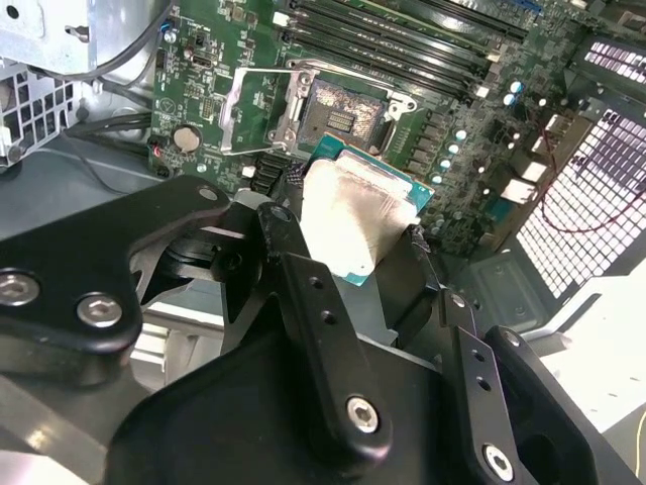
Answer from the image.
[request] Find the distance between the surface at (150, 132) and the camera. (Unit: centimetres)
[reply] About 32.2cm.
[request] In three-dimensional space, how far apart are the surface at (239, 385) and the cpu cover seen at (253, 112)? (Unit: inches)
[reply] About 10.9in.
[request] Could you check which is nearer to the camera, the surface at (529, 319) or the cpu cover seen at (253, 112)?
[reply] The surface at (529, 319).
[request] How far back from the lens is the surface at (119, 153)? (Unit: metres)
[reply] About 0.347m.
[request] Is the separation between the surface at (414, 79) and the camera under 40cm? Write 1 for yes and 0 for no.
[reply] 1
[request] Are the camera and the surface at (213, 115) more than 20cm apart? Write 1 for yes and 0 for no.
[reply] 1
